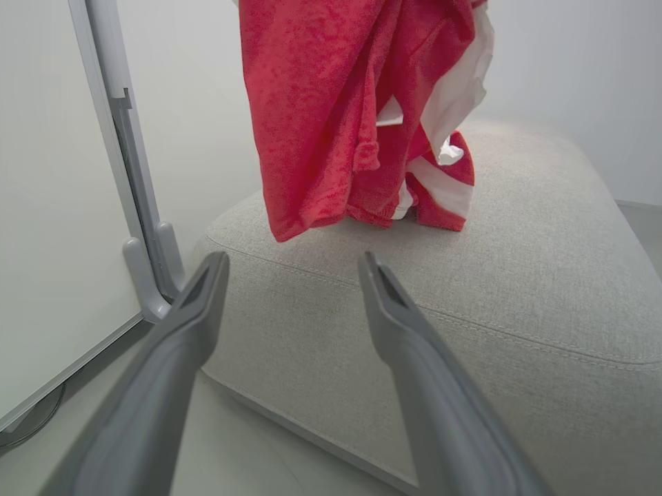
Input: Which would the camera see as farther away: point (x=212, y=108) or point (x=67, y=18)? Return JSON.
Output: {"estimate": "point (x=212, y=108)"}
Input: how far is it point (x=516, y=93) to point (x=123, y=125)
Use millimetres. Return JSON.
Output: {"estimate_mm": 1145}
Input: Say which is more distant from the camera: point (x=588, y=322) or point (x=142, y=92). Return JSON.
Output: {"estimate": "point (x=142, y=92)"}
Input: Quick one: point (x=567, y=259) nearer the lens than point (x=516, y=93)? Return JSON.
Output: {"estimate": true}
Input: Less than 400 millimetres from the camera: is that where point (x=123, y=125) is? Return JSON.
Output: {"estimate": false}
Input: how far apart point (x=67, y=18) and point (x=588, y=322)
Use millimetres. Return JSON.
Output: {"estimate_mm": 720}
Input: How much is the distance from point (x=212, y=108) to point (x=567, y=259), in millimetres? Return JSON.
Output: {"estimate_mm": 706}
